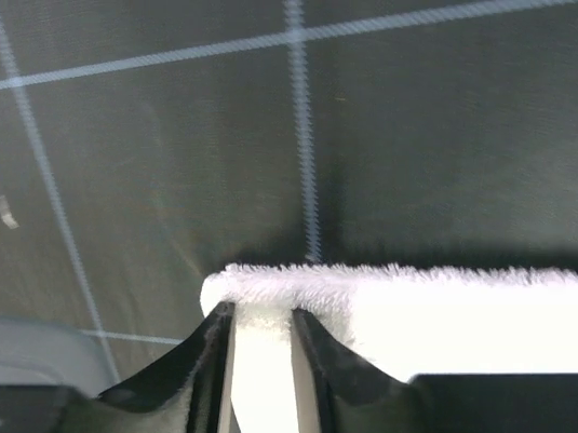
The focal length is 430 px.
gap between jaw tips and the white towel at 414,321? roughly 5.1 cm
